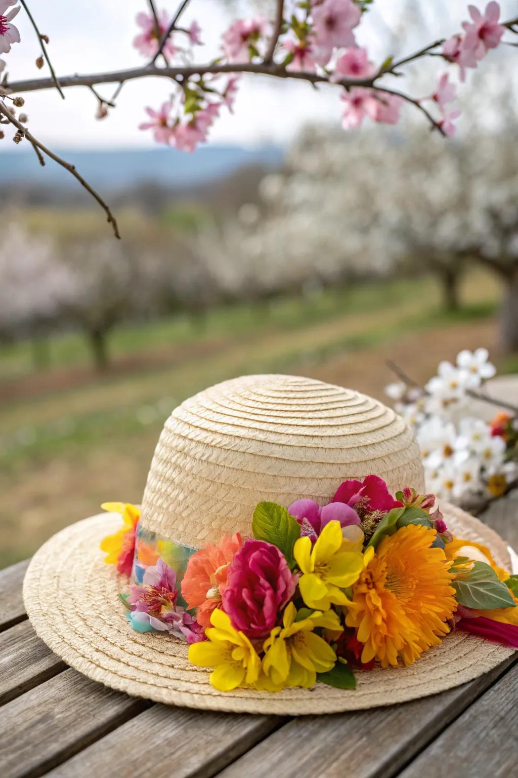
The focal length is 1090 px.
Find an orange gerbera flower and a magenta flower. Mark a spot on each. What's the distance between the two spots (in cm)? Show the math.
Orange gerbera flower: pixel (403, 597), depth ≈ 68.0 cm
Magenta flower: pixel (257, 588), depth ≈ 66.3 cm
Offset across the image ≈ 9.2 cm
Depth offset = 68.0 - 66.3 = 1.7 cm
Straight-line distance = sqrt(offset across the image^2 + depth offset^2) = sqrt(9.2^2 + 1.7^2) = 9.4 cm
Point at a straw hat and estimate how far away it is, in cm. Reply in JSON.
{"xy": [217, 503], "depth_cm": 72.0}
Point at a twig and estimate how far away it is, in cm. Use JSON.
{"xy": [414, 104], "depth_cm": 81.4}
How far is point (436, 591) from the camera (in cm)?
68.6
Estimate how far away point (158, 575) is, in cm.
72.4
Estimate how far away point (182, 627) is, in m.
0.71
